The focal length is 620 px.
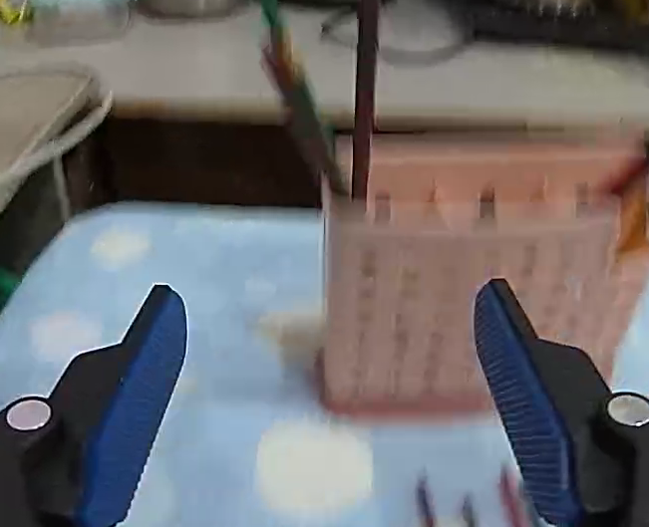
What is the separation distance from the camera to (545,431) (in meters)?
0.085

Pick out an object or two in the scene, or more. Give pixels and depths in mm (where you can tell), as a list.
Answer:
- blue dotted cloth (225, 481): 310 mm
- counter (525, 84): 668 mm
- pink perforated utensil holder (471, 282)

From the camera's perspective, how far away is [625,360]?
37.7 centimetres

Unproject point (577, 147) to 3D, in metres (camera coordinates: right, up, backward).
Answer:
(0.140, 0.059, -0.315)

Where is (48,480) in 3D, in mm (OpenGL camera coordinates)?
(-36, -31, -73)

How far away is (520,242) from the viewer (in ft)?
0.875

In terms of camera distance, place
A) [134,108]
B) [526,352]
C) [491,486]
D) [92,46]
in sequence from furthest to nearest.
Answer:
[92,46] → [134,108] → [491,486] → [526,352]

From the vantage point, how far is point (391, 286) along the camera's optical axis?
284mm

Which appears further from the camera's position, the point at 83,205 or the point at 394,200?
the point at 83,205

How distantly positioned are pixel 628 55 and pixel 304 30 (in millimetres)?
476

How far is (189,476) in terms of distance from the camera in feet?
1.021

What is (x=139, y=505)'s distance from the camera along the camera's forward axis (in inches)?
11.53

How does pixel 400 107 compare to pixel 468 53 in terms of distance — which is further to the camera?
pixel 468 53

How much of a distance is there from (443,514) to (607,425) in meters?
0.245

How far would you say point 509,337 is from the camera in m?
0.104

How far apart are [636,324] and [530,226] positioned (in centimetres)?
20.6

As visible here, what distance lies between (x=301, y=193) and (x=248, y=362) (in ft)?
1.441

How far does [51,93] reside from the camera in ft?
1.716
